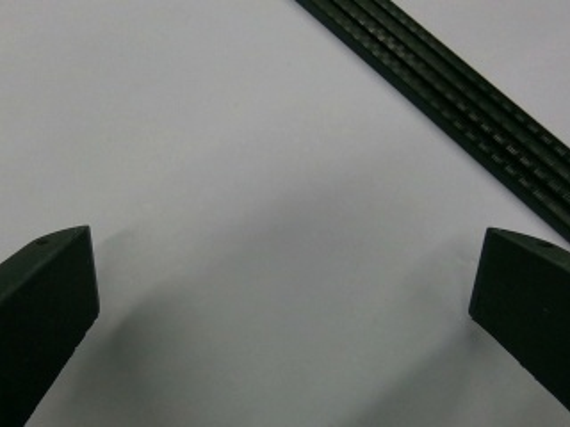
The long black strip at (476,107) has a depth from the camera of 5 inches.
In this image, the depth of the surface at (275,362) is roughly 4 inches.
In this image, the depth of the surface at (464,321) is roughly 4 inches.
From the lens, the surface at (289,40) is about 6 inches away.
